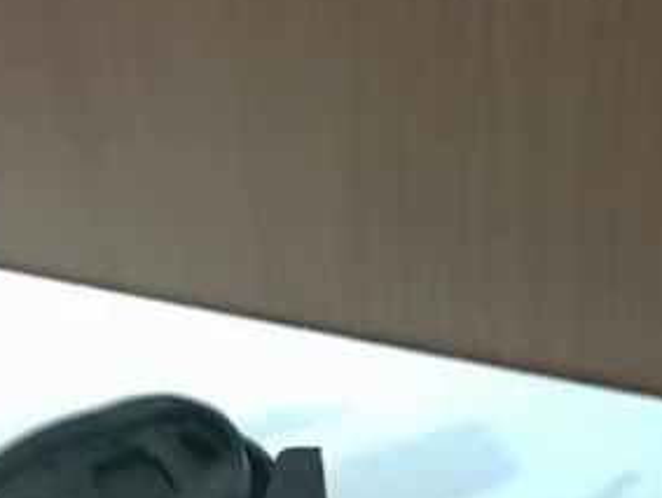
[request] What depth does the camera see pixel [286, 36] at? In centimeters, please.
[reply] 44.5 cm
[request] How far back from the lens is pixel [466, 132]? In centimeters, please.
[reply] 41.8 cm
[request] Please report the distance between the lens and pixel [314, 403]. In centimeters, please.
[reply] 45.4 cm
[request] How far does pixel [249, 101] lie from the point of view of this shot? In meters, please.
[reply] 0.472 m
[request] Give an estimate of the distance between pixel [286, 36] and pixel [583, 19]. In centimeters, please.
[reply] 14.4 cm
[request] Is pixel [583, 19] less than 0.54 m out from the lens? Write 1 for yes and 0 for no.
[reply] 1
